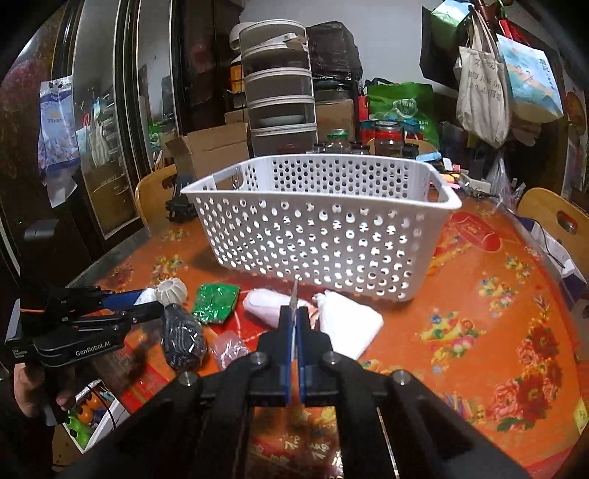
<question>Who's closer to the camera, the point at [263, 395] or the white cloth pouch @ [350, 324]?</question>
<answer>the point at [263, 395]</answer>
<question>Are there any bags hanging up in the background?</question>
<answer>Yes, several bags are hanging at the upper right.</answer>
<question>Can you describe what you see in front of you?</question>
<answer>A large white perforated plastic basket sits on a table with an orange floral covering, with several small wrapped or bundled items in front of it. Behind it are a stack of tiered containers, a cardboard box, jars and hanging bags. A hand at the left holds a black device, and dark gripper parts reach in from the bottom.</answer>
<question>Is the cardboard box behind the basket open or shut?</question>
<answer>Open, with a flap sticking out</answer>
